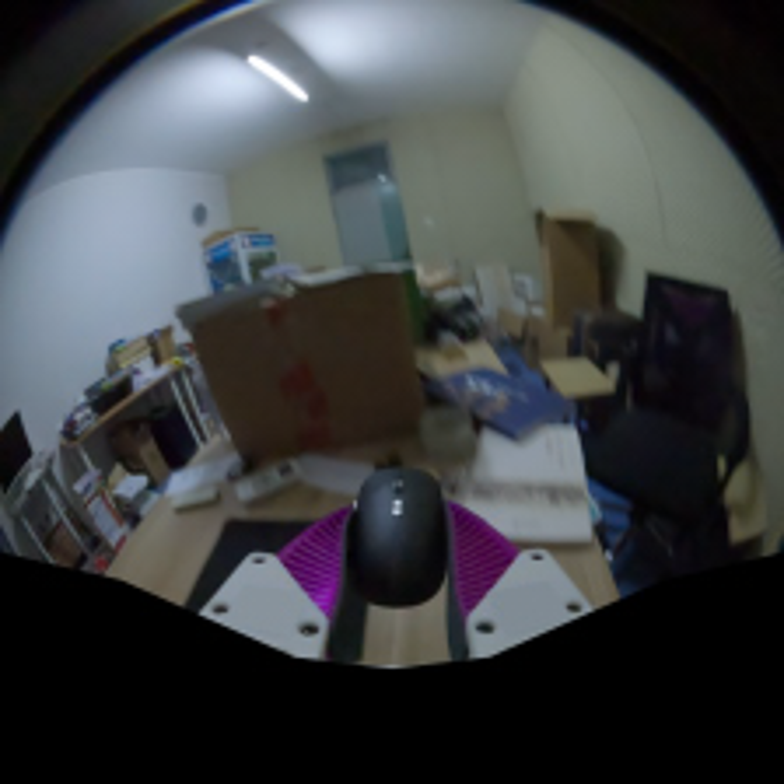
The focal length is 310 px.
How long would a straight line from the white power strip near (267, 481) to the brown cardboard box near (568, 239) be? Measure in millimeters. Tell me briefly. Around 1980 millimetres, point to point.
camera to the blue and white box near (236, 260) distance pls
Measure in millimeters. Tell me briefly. Looks like 2939 millimetres.
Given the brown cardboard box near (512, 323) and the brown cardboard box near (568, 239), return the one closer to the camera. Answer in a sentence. Pretty sure it's the brown cardboard box near (568, 239).
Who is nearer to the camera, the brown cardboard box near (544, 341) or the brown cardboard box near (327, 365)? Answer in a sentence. The closer one is the brown cardboard box near (327, 365).
